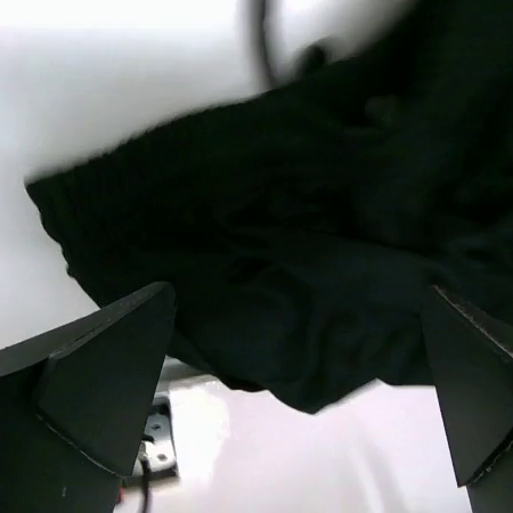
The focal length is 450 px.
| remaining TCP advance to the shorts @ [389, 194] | 8.6 cm |
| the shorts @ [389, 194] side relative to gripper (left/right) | right |
